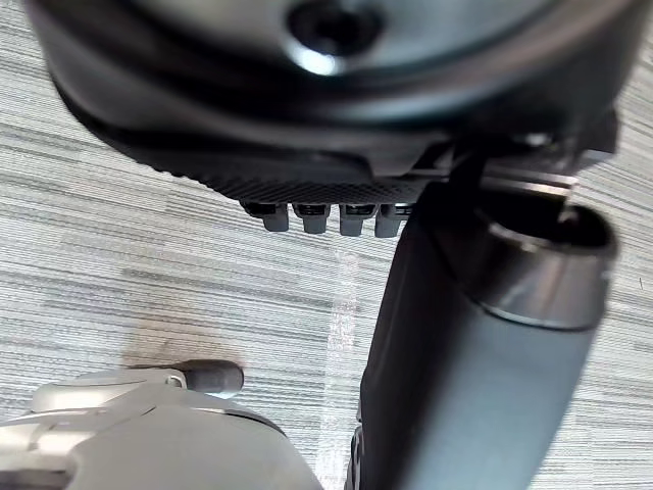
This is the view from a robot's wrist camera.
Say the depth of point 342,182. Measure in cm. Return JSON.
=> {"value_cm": 6.2}
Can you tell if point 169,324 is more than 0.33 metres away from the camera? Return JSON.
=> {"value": true}
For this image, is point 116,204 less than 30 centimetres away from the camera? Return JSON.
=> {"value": false}
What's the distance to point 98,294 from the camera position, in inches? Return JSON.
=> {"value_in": 19.0}
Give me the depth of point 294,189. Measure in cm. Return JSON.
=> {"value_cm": 7.0}
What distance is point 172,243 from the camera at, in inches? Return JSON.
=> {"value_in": 20.4}
